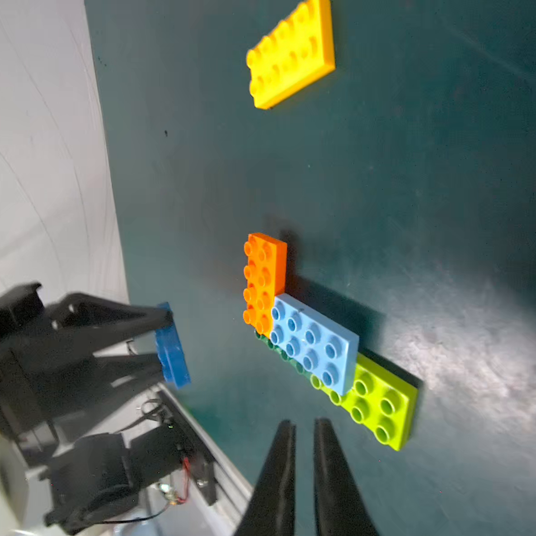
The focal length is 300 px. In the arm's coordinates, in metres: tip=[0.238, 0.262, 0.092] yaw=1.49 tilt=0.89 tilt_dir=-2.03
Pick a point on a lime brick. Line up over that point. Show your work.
Lime brick: at (383, 408)
Where the gripper would land: (422, 359)
Gap right in the image ≈ -0.012 m
Gap up in the image ≈ -0.025 m
Image right, in the arm's axes = (cos(yaw), sin(yaw)) = (cos(1.49), sin(1.49)) = (0.081, 0.997)
Image up, in the arm's axes = (-sin(yaw), cos(yaw)) = (-0.997, 0.081)
Move = gap right × image right + gap up × image up = -0.012 × (0.081, 0.997) + (-0.025) × (-0.997, 0.081) = (0.024, -0.014) m
Goal = tip + move = (0.238, 0.262) + (0.024, -0.014) = (0.262, 0.248) m
Distance to move = √(0.024² + (-0.014)²) = 0.028 m
Lined up before moving (within 0.02 m)? 0.028 ≥ 0.02, so no
